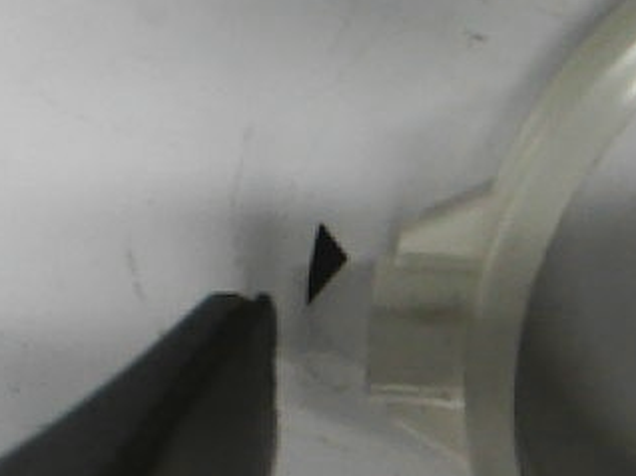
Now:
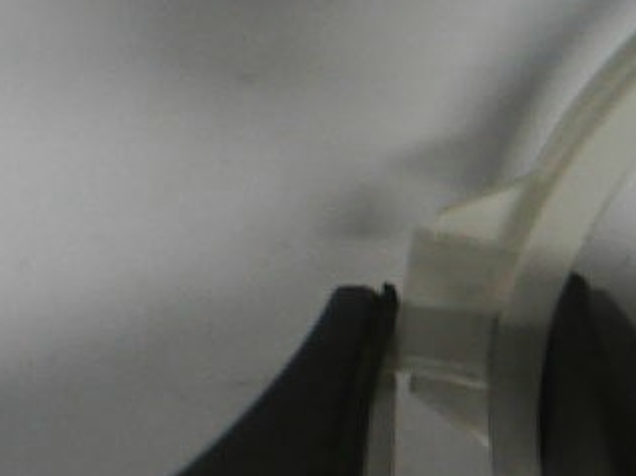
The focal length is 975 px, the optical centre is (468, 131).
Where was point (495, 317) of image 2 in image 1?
moved
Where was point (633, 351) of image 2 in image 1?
on the gripper
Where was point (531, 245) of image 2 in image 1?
moved
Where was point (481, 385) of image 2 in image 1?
moved
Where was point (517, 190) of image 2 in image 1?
moved
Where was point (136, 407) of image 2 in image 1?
out of view
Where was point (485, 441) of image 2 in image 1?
moved
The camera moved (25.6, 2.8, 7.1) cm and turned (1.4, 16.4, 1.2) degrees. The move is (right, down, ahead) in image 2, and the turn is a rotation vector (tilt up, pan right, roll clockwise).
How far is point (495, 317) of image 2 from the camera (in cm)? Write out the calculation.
Same point in image 1: it moved, so can't triangulate
Estimated depth ≈ 12.1 cm
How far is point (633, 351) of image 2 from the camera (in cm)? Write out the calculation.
Same point in image 1: it moves with the camera, so can't triangulate
Estimated depth ≈ 10.4 cm
